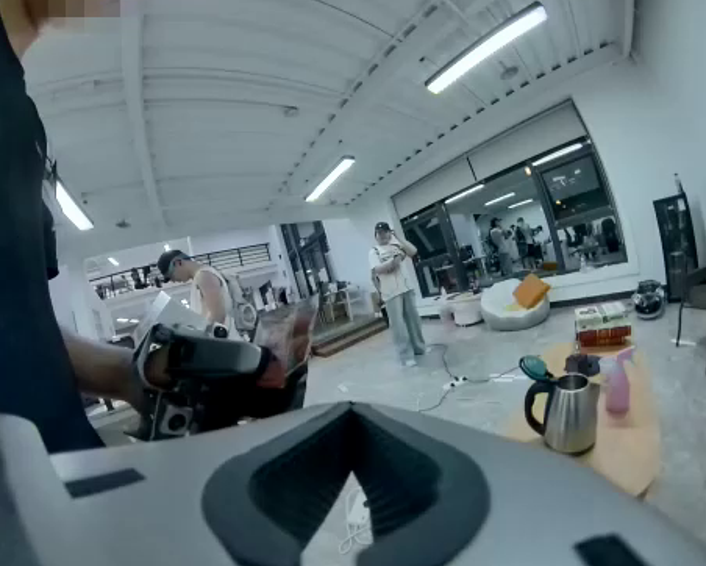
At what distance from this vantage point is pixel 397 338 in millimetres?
2709

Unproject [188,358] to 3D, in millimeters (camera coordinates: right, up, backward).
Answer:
(-137, -62, -169)

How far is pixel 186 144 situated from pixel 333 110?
1.554 m

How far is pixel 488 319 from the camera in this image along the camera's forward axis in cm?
282.7

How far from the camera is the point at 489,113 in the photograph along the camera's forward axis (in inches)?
105.08

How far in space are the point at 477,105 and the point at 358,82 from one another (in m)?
1.838

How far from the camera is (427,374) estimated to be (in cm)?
221.6

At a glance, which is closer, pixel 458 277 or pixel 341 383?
pixel 341 383

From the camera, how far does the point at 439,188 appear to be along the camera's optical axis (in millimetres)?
3812

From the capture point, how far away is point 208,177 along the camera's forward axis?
8.519ft

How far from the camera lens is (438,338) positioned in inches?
125.27

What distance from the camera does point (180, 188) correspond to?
8.309ft

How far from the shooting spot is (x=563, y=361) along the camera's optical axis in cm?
82.9

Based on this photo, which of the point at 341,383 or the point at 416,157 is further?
the point at 416,157

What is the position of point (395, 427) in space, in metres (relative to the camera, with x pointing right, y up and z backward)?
(0.016, -0.055, -0.080)

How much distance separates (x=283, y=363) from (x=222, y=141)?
282.6 centimetres

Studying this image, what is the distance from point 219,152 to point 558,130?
4.211 metres

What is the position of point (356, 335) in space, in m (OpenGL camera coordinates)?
(0.069, -0.983, -4.359)

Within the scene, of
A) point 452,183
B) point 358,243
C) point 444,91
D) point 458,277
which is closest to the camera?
point 444,91

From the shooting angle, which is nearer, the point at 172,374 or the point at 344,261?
the point at 172,374

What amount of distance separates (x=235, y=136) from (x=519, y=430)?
314.0 cm

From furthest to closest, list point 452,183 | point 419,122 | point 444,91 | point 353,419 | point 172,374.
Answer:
point 452,183 > point 419,122 > point 444,91 > point 172,374 > point 353,419

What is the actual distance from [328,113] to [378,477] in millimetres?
2899
